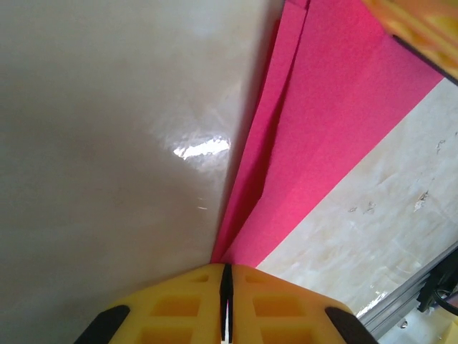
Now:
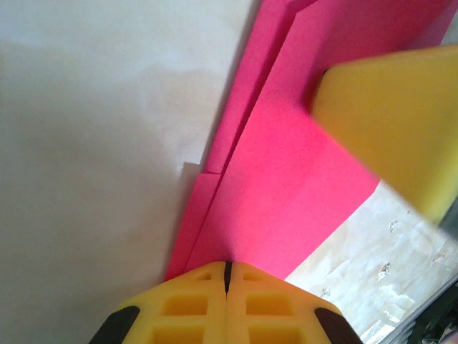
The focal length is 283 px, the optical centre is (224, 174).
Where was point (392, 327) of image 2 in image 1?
[412, 272]
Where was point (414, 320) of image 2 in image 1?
[429, 271]
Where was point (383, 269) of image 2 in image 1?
[422, 198]
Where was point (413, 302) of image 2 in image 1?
[435, 248]
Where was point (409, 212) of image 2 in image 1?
[456, 134]
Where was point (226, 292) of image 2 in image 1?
on the gripper
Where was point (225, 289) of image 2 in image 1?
on the gripper
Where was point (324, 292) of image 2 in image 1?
[369, 207]
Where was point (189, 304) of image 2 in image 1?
moved
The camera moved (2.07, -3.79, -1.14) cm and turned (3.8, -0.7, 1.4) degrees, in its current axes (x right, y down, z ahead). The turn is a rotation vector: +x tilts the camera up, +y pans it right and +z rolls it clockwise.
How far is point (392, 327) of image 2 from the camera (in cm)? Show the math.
Match in image 1: (412, 272)
Lens distortion: small
With the camera's turn undone = (412, 272) rotated by (-3.8, 0.7, -1.4) degrees = (425, 290)
Parallax in y = 290 - 327 = -37 px
Pixels from centre = 290 - 174 = 116 px
Depth = (focal length * move down - pixels from centre * move ahead) / parallax = (283 * (-3.79) - 116 * (-1.14)) / (-37) = (-1072.57 - (-132.24)) / (-37) = -940.33 / (-37) = 25.4 cm
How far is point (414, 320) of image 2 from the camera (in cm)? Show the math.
Match in image 1: (429, 271)
Lens distortion: small
With the camera's turn undone = (429, 271) rotated by (-3.8, 0.7, -1.4) degrees = (442, 288)
Parallax in y = 288 - 320 = -32 px
Pixels from centre = 288 - 174 = 114 px
Depth = (focal length * move down - pixels from centre * move ahead) / parallax = (283 * (-3.79) - 114 * (-1.14)) / (-32) = (-1072.57 - (-129.96)) / (-32) = -942.61 / (-32) = 29.5 cm
